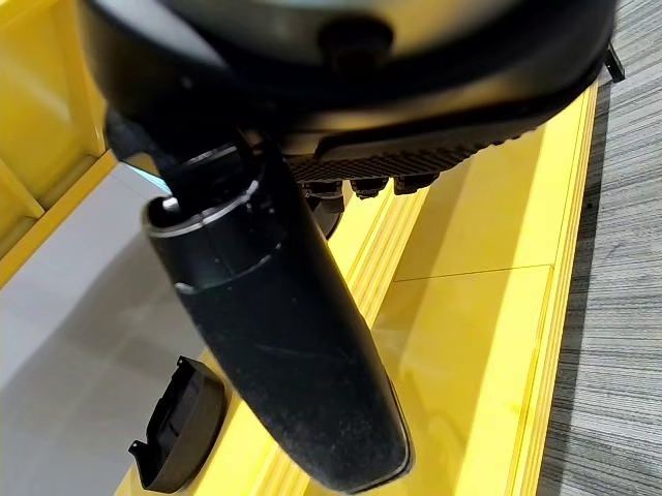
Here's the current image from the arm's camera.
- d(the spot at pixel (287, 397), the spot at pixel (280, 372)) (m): 0.006
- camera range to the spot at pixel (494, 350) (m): 0.558
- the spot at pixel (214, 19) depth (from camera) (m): 0.045
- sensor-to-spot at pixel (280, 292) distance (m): 0.057
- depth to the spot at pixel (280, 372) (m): 0.062
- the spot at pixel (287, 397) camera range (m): 0.064
